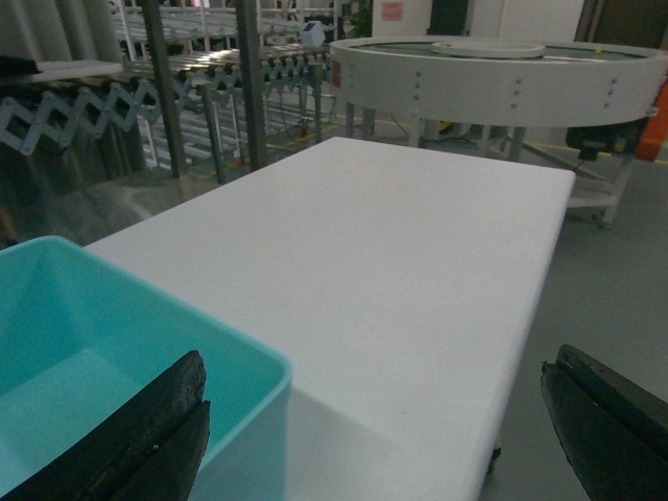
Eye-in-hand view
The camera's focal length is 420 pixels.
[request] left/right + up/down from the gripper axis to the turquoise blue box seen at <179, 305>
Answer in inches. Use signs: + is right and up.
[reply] -3.8, -2.6
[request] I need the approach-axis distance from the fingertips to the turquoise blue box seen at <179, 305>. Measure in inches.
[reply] 4.3
